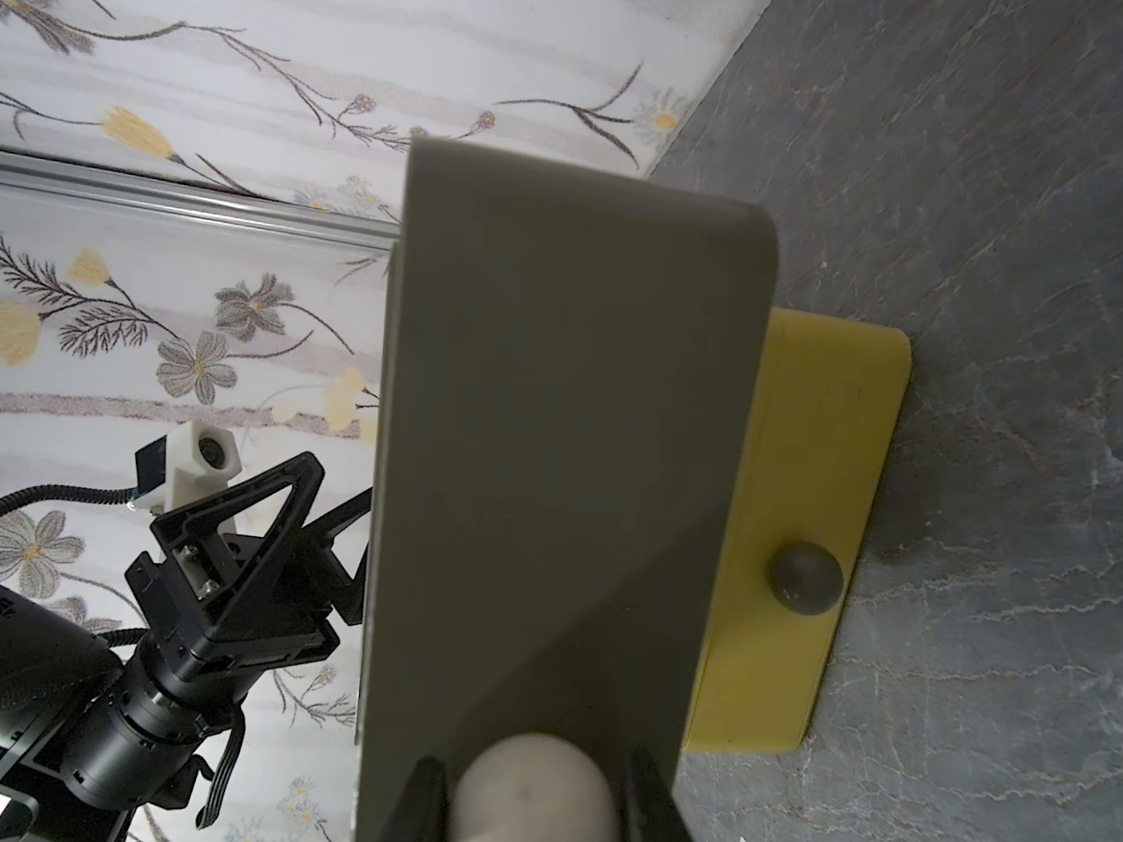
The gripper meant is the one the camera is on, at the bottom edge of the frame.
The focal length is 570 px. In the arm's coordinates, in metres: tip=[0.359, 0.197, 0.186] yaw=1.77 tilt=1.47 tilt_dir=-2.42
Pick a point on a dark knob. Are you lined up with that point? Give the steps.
Dark knob: at (808, 578)
Where the gripper would land if it went straight down: (527, 795)
Error right in the image ≈ -0.087 m, ignoring height (the point only appears right of the landing spot because of the viewpoint)
Error up in the image ≈ 0.085 m
Image right, in the arm's axes = (cos(yaw), sin(yaw)) = (cos(1.77), sin(1.77)) = (-0.198, 0.980)
Image up, in the arm's axes = (-sin(yaw), cos(yaw)) = (-0.980, -0.198)
Move = error right × image right + error up × image up = -0.087 × (-0.198, 0.980) + 0.085 × (-0.980, -0.198) = (-0.066, -0.102) m
New position = tip + move = (0.359, 0.197) + (-0.066, -0.102) = (0.293, 0.095) m
Length of the move = √((-0.066)² + (-0.102)²) = 0.121 m
Lined up (within 0.02 m)? 0.121 ≥ 0.02, so no
